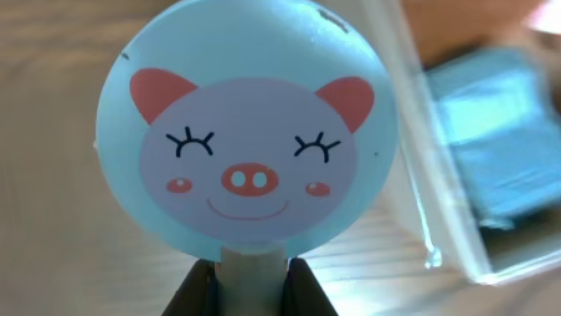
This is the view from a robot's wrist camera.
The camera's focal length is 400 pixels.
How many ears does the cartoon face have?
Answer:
The cartoon face has two ears.
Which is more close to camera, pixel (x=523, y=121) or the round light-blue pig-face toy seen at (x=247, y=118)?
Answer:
The nearer one is the round light-blue pig-face toy seen at (x=247, y=118).
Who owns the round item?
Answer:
I can't tell who owns it from the photo.
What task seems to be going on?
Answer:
The gripper seems to be moving a held item near an open container, perhaps to put it in or take it out.
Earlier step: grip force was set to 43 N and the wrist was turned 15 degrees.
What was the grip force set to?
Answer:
The grip force was set to 43 N.
